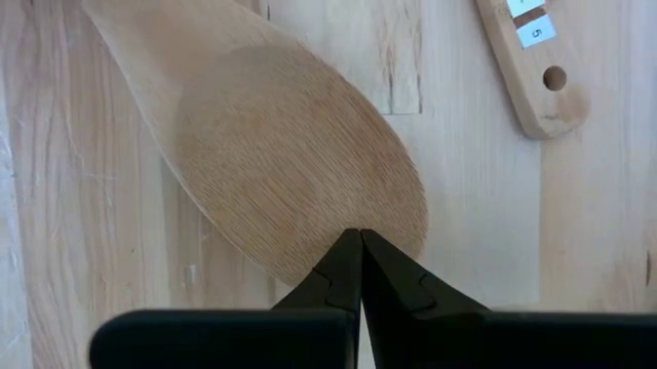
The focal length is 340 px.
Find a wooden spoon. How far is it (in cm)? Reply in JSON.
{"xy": [299, 165], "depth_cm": 10.6}
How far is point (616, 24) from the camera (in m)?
0.118
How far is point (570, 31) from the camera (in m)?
0.116
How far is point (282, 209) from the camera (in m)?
0.107
